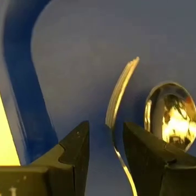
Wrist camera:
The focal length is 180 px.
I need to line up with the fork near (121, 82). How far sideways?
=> Should be 1.3 cm to the right.
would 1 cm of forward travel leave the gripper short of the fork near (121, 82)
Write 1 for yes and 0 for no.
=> 1
